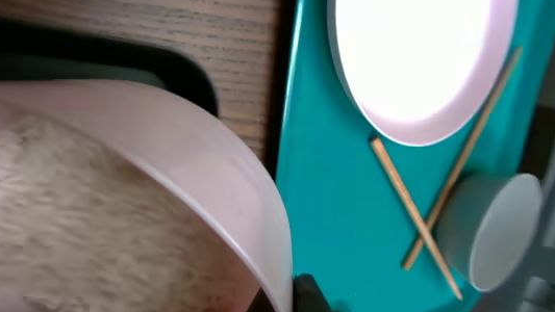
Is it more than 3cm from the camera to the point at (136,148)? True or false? True
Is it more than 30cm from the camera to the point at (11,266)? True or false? False
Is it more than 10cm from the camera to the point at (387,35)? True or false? True
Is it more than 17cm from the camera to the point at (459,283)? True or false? True
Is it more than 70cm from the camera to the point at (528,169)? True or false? False
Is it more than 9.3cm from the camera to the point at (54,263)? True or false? True
